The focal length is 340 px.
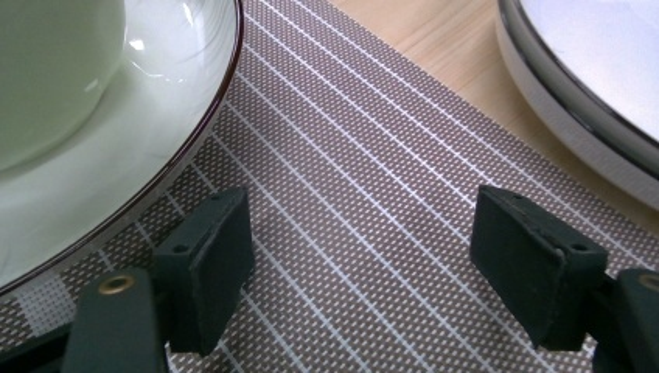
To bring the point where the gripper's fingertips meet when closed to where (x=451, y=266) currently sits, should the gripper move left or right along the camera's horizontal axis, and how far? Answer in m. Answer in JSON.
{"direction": "right", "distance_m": 0.029}

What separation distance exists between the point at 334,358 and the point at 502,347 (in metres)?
0.049

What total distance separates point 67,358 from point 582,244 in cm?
8.7

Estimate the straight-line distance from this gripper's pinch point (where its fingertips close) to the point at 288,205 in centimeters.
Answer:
2.4

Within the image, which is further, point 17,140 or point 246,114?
point 246,114

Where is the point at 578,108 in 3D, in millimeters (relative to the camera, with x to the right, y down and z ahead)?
(73, -23, 98)

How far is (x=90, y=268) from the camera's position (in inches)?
4.02

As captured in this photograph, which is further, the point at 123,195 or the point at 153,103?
the point at 153,103

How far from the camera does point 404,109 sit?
5.45 inches

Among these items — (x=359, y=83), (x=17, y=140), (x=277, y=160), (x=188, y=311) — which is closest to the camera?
(x=188, y=311)

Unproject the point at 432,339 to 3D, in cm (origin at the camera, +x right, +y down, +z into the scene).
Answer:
(3.0, 4.5, 9.8)

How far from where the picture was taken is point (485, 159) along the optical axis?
12.9 cm

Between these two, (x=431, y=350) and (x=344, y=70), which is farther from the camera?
(x=344, y=70)

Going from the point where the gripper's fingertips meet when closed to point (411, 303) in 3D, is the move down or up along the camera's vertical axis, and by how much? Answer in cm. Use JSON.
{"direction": "down", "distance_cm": 2.8}

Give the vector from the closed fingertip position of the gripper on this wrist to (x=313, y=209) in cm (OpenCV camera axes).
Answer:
(-1.5, 0.0, 0.2)

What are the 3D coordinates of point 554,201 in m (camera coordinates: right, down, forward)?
(0.081, 0.006, 0.122)

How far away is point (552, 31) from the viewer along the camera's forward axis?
14.1 centimetres

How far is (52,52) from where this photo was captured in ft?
0.263

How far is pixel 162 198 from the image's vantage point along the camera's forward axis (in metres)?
0.114

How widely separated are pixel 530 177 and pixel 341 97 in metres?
0.080

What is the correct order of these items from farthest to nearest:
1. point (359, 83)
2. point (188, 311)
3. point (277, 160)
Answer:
point (359, 83) > point (277, 160) > point (188, 311)

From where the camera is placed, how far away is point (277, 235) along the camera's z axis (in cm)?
11.0

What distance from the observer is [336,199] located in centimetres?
11.8

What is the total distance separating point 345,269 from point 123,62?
0.118 metres

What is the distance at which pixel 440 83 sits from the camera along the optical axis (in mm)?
147

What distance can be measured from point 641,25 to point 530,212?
5.60 inches

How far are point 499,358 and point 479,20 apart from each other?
153 millimetres
